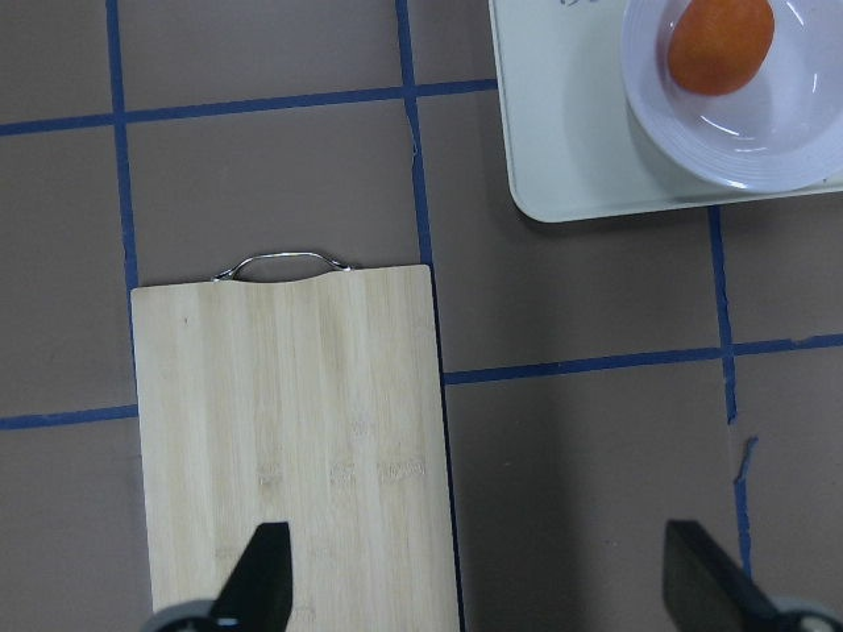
The gap from the gripper tips to the orange is around 431 mm.
